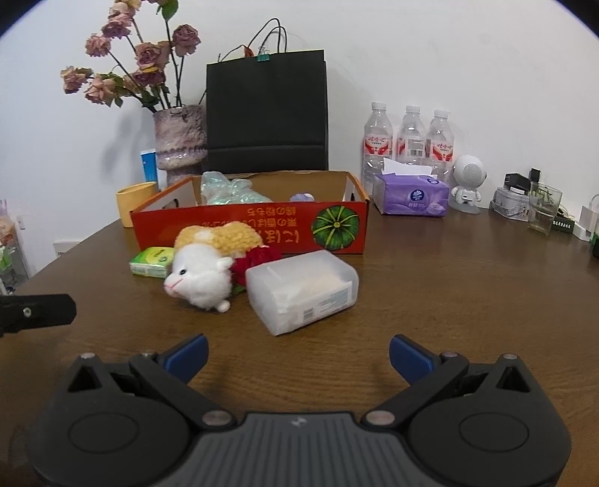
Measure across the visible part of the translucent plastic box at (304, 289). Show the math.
Real size ≈ 6.4 cm
Endpoints: (294, 256), (314, 322)
Size in pixels = sqrt((314 - 294)^2 + (322 - 256)^2) = 69 px
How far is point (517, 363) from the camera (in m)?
0.069
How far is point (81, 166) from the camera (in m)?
0.737
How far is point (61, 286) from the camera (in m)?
0.305
